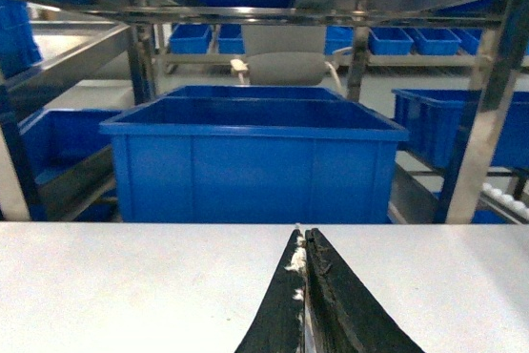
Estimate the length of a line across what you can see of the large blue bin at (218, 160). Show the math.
Actual span ≈ 42.9 cm
Edge pixels: (115, 159), (394, 163)
Span in the image = √((394 − 115)² + (163 − 159)²) = 279 px
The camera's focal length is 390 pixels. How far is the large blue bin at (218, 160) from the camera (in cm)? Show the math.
Depth = focal length × actual span ÷ span in the image = 390 × 42.9 ÷ 279 = 60.0 cm
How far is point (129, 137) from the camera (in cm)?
57.3
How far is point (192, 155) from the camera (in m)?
0.580
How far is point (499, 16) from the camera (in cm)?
43.0
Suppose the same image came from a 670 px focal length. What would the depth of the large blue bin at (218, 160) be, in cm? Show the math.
Depth = focal length × actual span ÷ span in the image = 670 × 42.9 ÷ 279 = 103.0 cm
